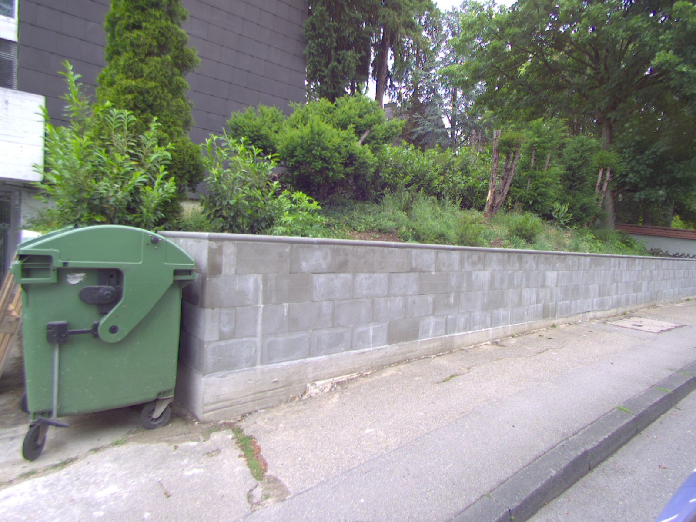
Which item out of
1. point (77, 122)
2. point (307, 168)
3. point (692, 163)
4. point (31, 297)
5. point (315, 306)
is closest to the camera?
point (31, 297)

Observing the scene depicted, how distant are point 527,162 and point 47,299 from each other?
38.9 feet

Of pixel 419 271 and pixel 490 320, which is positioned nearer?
pixel 419 271

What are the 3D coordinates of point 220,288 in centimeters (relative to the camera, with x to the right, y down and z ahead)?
(-99, 20, 340)

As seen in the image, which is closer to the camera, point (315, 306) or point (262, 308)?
point (262, 308)

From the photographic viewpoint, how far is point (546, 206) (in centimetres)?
1185

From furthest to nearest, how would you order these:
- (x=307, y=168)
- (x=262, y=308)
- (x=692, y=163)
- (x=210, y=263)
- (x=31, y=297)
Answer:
(x=692, y=163) > (x=307, y=168) > (x=262, y=308) > (x=210, y=263) > (x=31, y=297)

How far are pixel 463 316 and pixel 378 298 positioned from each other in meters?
1.52

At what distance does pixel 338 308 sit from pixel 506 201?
958 centimetres

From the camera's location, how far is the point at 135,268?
2926mm

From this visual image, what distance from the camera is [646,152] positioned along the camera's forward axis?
16.2 metres

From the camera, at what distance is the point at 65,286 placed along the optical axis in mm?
2780

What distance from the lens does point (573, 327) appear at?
22.7ft

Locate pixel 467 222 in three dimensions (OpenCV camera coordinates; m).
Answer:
(2.51, -0.78, 8.94)

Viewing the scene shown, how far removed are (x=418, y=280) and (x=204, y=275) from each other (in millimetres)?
2417

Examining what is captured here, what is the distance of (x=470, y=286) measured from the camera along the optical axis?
5472 mm

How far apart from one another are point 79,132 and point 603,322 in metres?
8.20

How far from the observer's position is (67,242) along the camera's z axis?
2.70 meters

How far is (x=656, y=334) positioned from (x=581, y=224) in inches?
281

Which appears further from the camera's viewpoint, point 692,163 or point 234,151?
point 692,163

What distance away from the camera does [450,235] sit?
720 cm

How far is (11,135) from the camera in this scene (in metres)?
6.83

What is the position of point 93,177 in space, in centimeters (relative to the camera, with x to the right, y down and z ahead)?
(-282, -89, 488)
